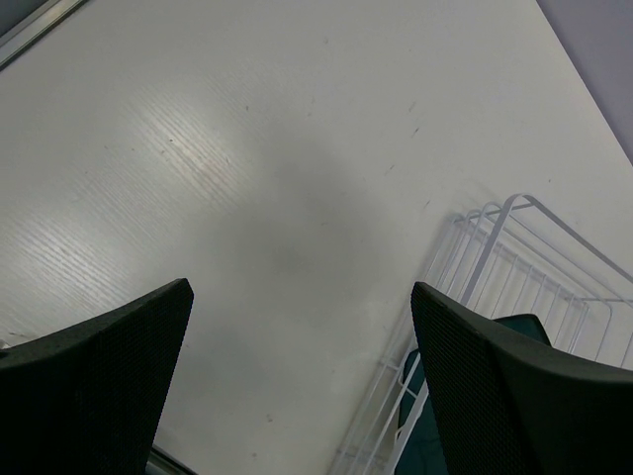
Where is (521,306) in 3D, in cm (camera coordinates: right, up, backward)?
(27.9, -8.9, -51.8)

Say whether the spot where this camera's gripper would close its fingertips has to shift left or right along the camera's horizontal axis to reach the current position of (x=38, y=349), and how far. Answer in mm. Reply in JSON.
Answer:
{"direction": "left", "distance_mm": 53}

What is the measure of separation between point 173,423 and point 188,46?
359 mm

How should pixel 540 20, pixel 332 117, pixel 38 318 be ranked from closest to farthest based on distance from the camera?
pixel 38 318, pixel 332 117, pixel 540 20

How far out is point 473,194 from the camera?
0.48 meters

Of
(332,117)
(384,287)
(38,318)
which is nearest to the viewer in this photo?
(38,318)

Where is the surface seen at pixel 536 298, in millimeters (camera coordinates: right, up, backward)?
(303, -80, -526)

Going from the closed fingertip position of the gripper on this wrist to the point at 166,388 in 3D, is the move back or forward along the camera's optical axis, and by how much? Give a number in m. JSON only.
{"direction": "back", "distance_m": 0.021}

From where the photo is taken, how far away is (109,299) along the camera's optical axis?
0.35m

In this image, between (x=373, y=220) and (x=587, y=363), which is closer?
(x=587, y=363)

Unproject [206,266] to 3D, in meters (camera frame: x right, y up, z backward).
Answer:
(-0.105, -0.026, -0.374)

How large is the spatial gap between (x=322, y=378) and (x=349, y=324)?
0.214 ft

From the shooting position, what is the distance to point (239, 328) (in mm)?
387

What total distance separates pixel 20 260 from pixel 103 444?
12.13 inches

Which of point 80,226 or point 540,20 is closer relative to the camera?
point 80,226

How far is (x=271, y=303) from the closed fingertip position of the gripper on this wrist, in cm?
25.6

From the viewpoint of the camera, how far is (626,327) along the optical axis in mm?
598

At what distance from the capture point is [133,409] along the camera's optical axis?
0.340 ft

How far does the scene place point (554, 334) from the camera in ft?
1.78

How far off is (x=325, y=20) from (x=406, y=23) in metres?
0.10

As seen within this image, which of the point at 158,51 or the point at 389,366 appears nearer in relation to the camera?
the point at 158,51

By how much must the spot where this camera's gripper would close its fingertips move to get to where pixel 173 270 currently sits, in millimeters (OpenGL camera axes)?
(-127, -11, -215)

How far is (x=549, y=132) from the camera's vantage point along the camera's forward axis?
20.65 inches

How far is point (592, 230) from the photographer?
1.843ft

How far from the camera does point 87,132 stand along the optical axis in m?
0.34

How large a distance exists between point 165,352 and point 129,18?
343mm

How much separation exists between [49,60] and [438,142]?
39.9cm
